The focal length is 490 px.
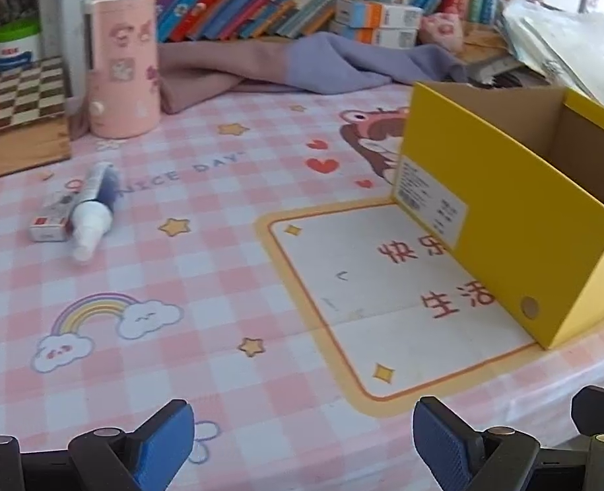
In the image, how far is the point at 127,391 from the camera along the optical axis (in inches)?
10.45

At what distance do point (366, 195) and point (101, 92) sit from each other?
304 mm

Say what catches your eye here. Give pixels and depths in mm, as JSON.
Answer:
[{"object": "purple cloth", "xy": [304, 65], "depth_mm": 656}, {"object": "pink cylinder", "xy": [123, 65], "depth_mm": 473}, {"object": "white cap", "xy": [93, 217], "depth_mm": 350}, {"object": "chessboard box", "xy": [14, 117], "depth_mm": 454}, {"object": "yellow cardboard box", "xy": [555, 236], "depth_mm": 297}]

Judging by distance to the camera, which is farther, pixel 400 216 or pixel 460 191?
pixel 400 216

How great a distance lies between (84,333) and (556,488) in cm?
29.1

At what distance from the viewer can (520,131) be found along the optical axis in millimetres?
500

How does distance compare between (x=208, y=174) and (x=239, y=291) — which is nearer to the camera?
(x=239, y=291)

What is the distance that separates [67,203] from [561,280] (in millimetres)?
386

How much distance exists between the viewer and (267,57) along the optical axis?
0.642m

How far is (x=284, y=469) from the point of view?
238 mm

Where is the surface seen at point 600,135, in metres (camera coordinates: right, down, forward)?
(0.324, -0.127, 0.460)

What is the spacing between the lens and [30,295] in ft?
1.046

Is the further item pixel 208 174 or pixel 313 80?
pixel 313 80

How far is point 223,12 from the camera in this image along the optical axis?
716 millimetres

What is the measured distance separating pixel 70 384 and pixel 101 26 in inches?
14.23

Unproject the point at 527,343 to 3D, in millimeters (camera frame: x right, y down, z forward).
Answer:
(163, 68, 325)

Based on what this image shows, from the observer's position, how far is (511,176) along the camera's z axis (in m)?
0.322

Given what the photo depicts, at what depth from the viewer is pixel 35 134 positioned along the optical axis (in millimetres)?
443
